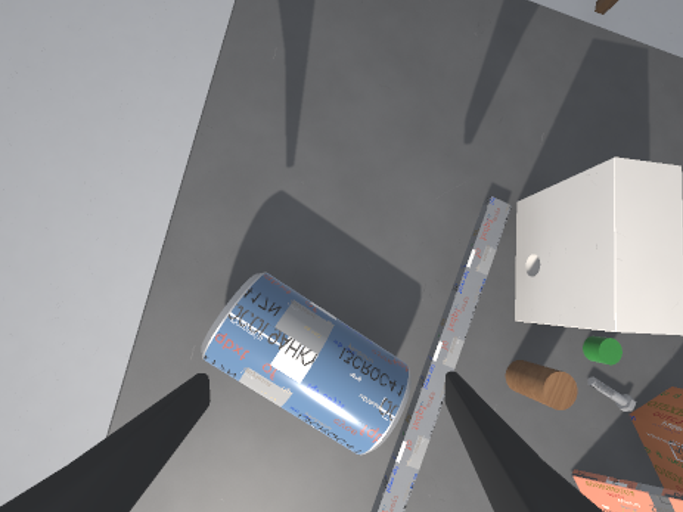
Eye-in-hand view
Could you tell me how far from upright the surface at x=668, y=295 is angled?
90°.
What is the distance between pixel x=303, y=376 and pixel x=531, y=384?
17 cm.
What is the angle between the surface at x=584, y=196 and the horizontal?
90°.
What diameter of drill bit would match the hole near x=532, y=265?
2 cm.
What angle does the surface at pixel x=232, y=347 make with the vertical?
68°.
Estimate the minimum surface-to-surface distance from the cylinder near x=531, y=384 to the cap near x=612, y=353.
5 cm.
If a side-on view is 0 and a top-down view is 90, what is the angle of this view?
81°.
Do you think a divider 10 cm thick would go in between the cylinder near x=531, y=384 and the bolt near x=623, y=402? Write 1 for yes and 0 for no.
0
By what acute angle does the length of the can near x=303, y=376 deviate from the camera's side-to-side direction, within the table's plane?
33°.
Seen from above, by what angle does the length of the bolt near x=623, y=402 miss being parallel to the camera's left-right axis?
32°.
